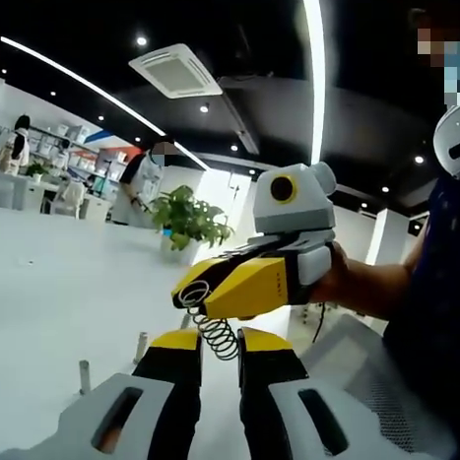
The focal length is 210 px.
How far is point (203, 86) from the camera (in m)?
2.171
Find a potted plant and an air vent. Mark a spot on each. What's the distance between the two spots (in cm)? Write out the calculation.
Potted plant: pixel (184, 218), depth ≈ 87.1 cm
Air vent: pixel (173, 70), depth ≈ 188.3 cm
Gap in the image plane ≈ 190.9 cm
Depth gap = 188.3 - 87.1 = 101.2 cm
Straight-line distance = √(gap in the image plane² + depth gap²) = √(190.9² + 101.2²) = 216.1 cm
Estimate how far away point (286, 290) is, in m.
0.108
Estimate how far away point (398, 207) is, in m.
3.854
